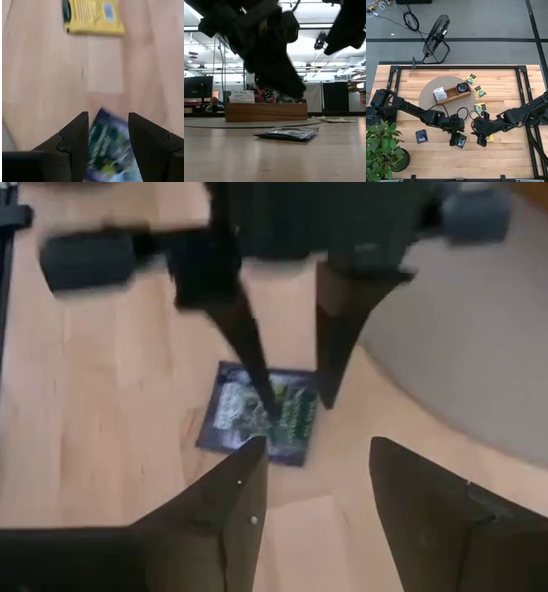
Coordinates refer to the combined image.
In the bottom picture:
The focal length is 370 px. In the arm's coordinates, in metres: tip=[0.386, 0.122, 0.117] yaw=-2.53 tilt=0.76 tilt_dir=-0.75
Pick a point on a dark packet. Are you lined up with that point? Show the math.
Dark packet: pixel (230, 415)
Where the gripper would land if lowered vertically: (347, 497)
Error right in the image ≈ -0.077 m
Error up in the image ≈ 0.056 m
Image right, in the arm's axes = (cos(yaw), sin(yaw)) = (cos(-2.53), sin(-2.53)) = (-0.819, -0.574)
Image up, in the arm's axes = (-sin(yaw), cos(yaw)) = (0.574, -0.819)
Move = error right × image right + error up × image up = -0.077 × (-0.819, -0.574) + 0.056 × (0.574, -0.819) = (0.095, -0.002) m
Target = tip + move = (0.386, 0.122) + (0.095, -0.002) = (0.481, 0.120) m
Length of the move = √(0.095² + (-0.002)²) = 0.095 m
Lined up (within 0.02 m)? 0.095 ≥ 0.02, so no
